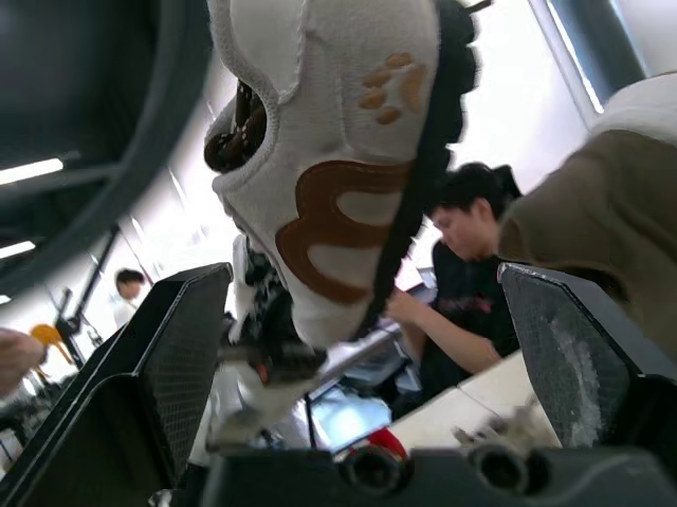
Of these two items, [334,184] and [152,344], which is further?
[334,184]

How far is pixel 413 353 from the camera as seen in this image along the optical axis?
3.376 feet

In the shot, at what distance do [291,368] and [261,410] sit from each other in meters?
0.068

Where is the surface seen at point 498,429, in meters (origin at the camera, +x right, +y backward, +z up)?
(0.176, -0.448, -0.194)

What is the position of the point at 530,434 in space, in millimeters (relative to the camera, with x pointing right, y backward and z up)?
(200, -426, -190)

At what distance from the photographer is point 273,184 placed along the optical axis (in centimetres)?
13.5

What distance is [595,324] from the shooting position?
2.69 inches

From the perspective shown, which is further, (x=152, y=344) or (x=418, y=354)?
(x=418, y=354)

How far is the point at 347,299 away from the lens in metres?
0.166

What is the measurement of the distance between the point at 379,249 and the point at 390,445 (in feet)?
1.475

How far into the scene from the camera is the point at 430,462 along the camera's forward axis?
0.167 ft

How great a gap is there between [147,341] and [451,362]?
0.970m

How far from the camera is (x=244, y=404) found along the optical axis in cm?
29.1

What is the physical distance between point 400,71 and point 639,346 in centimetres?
8.9

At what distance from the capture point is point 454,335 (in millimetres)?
944

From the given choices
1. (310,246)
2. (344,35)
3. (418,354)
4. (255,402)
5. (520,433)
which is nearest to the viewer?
(344,35)

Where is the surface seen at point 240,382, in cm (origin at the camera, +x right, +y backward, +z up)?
(-6.6, -27.8, -8.8)

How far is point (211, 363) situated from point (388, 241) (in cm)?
8.0

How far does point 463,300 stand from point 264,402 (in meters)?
0.830

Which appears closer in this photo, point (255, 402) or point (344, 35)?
point (344, 35)

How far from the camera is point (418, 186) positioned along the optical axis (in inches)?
5.32

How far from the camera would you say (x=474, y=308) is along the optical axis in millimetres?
1001

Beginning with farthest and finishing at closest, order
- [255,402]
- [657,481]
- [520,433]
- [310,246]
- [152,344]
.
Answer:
1. [520,433]
2. [255,402]
3. [310,246]
4. [152,344]
5. [657,481]
